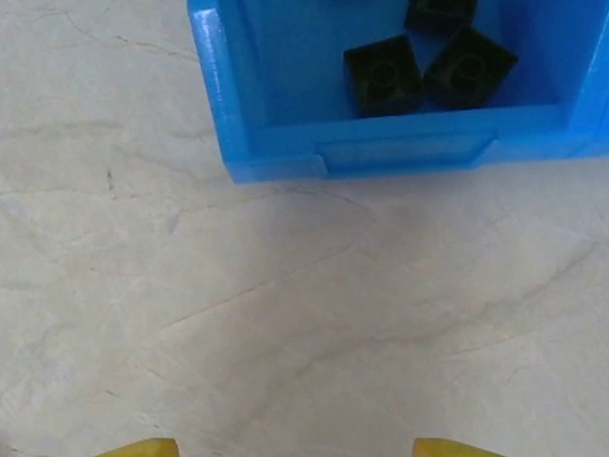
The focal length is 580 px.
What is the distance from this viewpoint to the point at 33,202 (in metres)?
0.30

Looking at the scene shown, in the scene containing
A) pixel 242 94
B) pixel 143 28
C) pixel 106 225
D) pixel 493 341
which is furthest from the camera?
pixel 143 28

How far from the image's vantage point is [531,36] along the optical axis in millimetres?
263

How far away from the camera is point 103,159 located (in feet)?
0.99

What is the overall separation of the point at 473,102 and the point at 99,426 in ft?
0.78

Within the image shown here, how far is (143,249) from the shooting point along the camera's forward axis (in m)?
0.29

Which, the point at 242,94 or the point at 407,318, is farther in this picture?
the point at 407,318

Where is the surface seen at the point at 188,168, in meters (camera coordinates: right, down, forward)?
(-0.060, -0.031, 0.298)

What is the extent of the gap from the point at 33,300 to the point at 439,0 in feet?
0.82

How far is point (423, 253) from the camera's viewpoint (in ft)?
0.93

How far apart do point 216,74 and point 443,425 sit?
7.28 inches

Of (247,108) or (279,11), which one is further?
(279,11)

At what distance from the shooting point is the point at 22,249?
0.29 metres

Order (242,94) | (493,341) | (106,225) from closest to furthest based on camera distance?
(242,94)
(493,341)
(106,225)

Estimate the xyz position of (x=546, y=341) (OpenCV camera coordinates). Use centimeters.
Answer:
(11.4, 5.3, 27.2)

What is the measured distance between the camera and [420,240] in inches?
11.23

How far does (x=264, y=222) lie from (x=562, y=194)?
0.485 feet

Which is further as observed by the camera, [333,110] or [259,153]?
[333,110]

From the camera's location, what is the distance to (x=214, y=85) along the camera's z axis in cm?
21.6

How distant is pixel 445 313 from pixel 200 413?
12.7 cm

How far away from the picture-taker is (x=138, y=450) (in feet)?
0.27

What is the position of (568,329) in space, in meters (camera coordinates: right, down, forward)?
(0.125, 0.048, 0.273)

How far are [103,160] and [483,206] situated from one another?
0.20 meters
